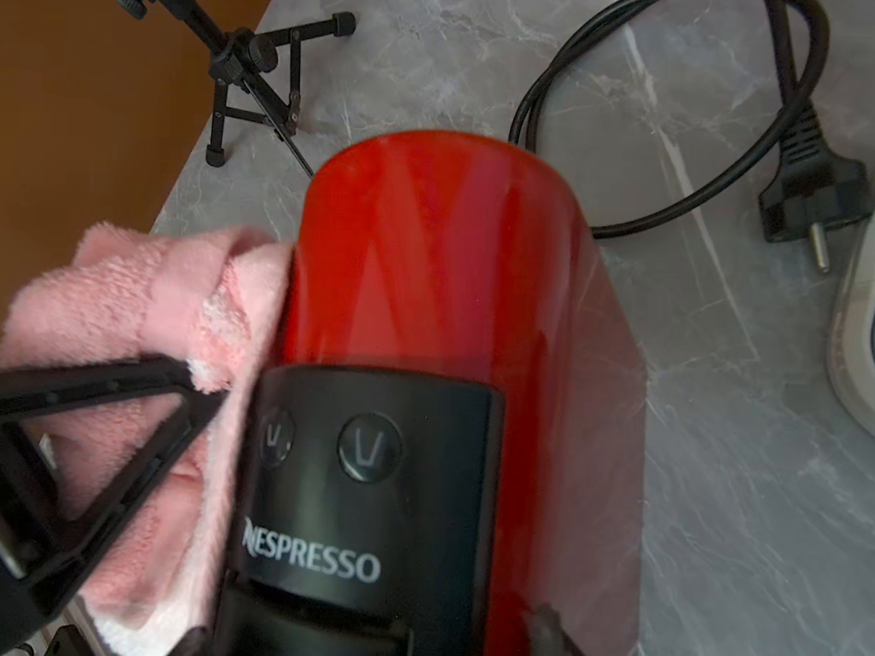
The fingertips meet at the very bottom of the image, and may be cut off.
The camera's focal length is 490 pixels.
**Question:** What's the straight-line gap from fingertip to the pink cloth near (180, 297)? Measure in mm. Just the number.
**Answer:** 95

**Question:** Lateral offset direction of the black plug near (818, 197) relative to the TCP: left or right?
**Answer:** right

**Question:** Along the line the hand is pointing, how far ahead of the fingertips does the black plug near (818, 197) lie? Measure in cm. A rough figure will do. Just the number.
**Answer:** 16

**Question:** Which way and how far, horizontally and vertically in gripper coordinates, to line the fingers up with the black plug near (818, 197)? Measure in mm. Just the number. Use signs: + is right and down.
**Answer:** (191, -58)

